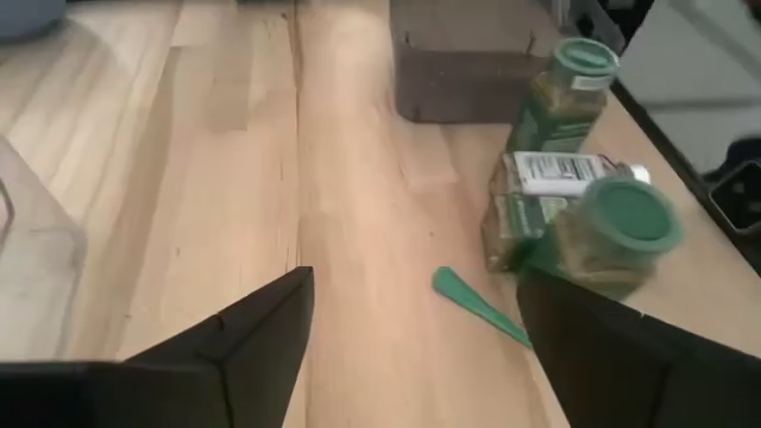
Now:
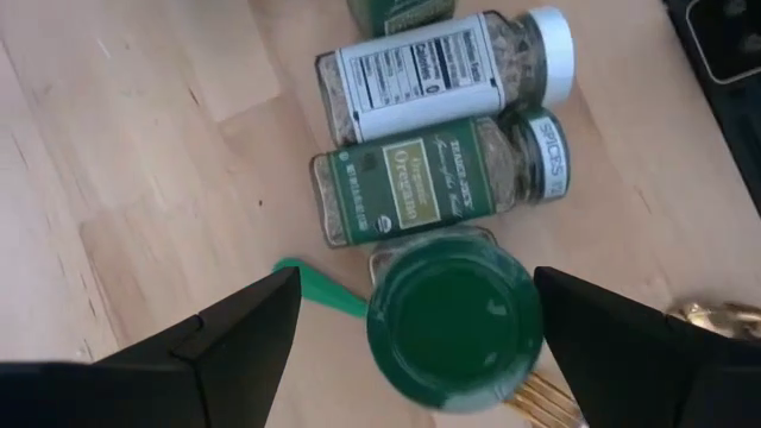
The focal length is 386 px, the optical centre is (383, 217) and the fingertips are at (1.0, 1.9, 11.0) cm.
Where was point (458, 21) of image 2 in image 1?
[582, 154]
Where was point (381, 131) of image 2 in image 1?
[538, 191]
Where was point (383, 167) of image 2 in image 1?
[539, 206]
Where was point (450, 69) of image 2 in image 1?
[579, 171]
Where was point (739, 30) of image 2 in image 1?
[744, 199]
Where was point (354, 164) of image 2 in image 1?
[523, 201]
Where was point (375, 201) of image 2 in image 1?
[534, 221]
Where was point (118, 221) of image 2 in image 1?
[327, 221]
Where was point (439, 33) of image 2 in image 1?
[572, 156]
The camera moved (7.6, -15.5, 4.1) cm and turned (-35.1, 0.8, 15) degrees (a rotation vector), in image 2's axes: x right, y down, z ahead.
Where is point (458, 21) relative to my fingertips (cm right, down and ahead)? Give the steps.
Match in image 1: (582, 154)
Lens distortion: small
With the camera's turn undone = (582, 154) rotated by (35.1, -0.8, -15) degrees = (589, -241)
Disparity in y = -241 - 21 = -262 px
Pixels from centre = -241 - 217 = -458 px
Depth = (focal length * move down - pixels from centre * move ahead) / disparity = (386 * (-15.5) - (-458) * 4.1) / (-262) = (-5983 - (-1877.8)) / (-262) = -4105.2 / (-262) = 15.7 cm
Right of the camera = (x - centre x) * depth / focal length = (458 - 383) * 15.7 / 386 = 3.1 cm
Down from the camera = (y - centre y) * depth / focal length = (21 - 217) * 15.7 / 386 = -8.0 cm
From the fingertips = (right, down, depth) - fingertips = (3.1, -8.0, 15.7) - (1.0, 1.9, 11.0) = (2.1, -9.9, 4.7) cm
Between the fingers? no
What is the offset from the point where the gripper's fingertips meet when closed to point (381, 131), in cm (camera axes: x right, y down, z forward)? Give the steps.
Match in image 1: (538, 191)
Lens distortion: small
With the camera's turn undone = (538, 191) rotated by (35.1, -0.8, -15) degrees = (527, -150)
Disparity in y = -150 - 131 = -281 px
Pixels from centre = -150 - 217 = -367 px
Depth = (focal length * move down - pixels from centre * move ahead) / disparity = (386 * (-15.5) - (-367) * 4.1) / (-281) = (-5983 - (-1504.7)) / (-281) = -4478.3 / (-281) = 15.9 cm
Right of the camera = (x - centre x) * depth / focal length = (381 - 383) * 15.9 / 386 = -0.1 cm
Down from the camera = (y - centre y) * depth / focal length = (131 - 217) * 15.9 / 386 = -3.5 cm
From the fingertips = (right, down, depth) - fingertips = (-0.1, -3.5, 15.9) - (1.0, 1.9, 11.0) = (-1.1, -5.4, 4.9) cm
Between the fingers? no
